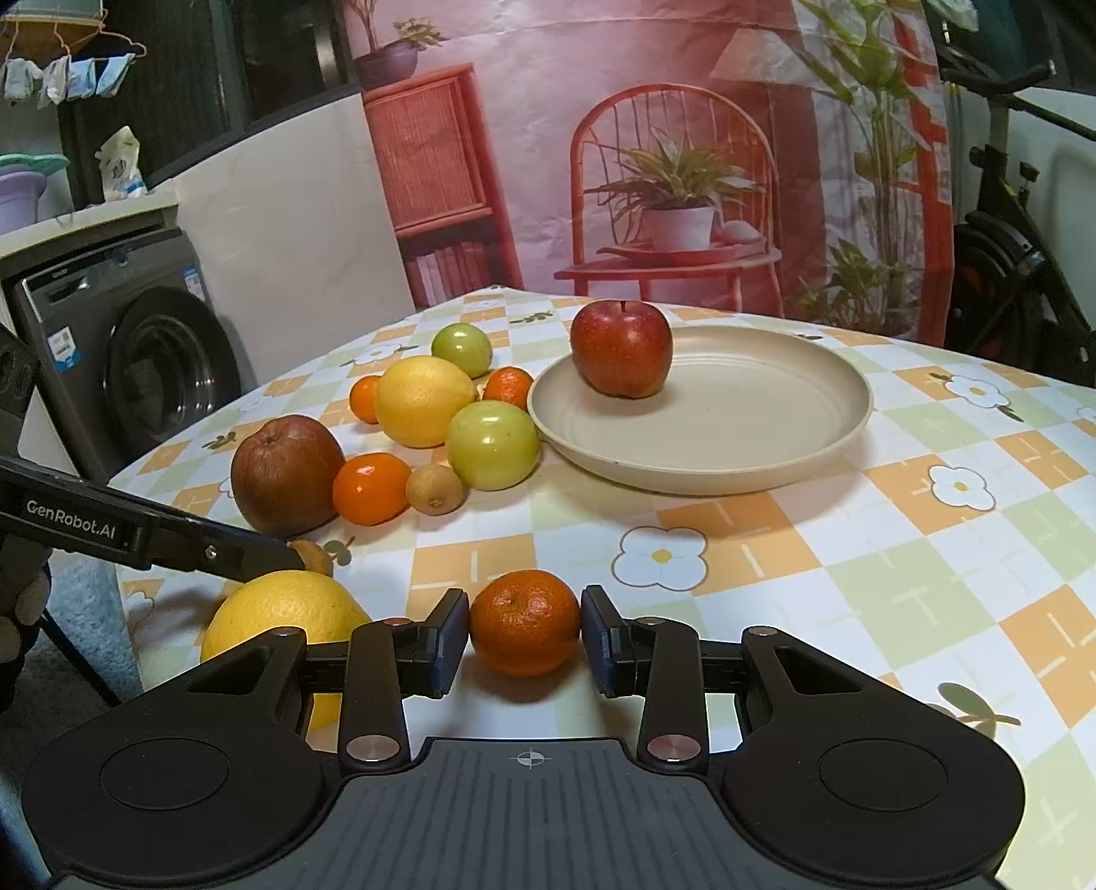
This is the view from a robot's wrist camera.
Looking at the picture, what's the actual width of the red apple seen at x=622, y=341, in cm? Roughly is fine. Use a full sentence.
The red apple seen at x=622, y=341 is roughly 6 cm across.
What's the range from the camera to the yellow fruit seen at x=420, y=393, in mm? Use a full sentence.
In camera coordinates, the yellow fruit seen at x=420, y=393 has a depth of 290 mm.
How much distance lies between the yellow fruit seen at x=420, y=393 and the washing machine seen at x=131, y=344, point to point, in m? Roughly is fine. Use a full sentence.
distance from the yellow fruit seen at x=420, y=393 to the washing machine seen at x=131, y=344 is roughly 1.04 m
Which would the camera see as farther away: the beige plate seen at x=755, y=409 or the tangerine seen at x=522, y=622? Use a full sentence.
Ranking the beige plate seen at x=755, y=409 and the tangerine seen at x=522, y=622 by depth, the farther comes out as the beige plate.
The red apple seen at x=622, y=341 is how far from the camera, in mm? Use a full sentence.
The red apple seen at x=622, y=341 appears at a camera distance of 283 mm.
